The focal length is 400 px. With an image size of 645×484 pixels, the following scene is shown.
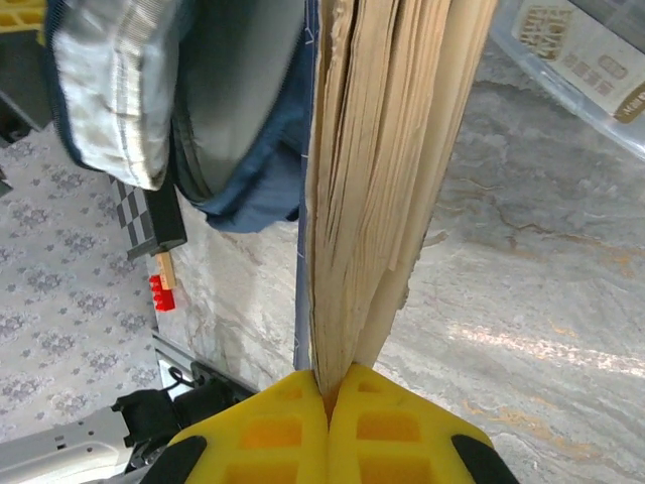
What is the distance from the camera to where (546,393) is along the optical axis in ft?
0.734

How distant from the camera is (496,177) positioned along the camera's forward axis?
22.3 centimetres

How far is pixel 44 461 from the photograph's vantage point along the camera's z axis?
39.3 cm

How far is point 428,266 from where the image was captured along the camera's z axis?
26.9cm

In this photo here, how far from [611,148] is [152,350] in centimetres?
84.5

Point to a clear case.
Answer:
[574,61]

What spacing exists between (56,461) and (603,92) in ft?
1.769

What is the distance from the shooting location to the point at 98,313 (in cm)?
74.4

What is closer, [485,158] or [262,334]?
[485,158]

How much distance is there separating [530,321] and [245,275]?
12.73 inches

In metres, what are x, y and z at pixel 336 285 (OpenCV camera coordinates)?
(0.002, 0.009, 0.079)

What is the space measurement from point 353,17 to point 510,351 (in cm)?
22.7

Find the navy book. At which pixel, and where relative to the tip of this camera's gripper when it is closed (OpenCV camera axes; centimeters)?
(393, 151), offset (1.1, -5.2, -2.2)

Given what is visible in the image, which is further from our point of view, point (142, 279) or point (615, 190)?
point (142, 279)

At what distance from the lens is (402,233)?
0.259ft

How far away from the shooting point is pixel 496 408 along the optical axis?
24.9 centimetres

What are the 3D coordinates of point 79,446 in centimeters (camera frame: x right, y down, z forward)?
(-26.3, 21.9, 41.7)

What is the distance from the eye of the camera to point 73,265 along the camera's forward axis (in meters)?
0.714

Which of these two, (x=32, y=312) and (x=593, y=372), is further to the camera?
(x=32, y=312)
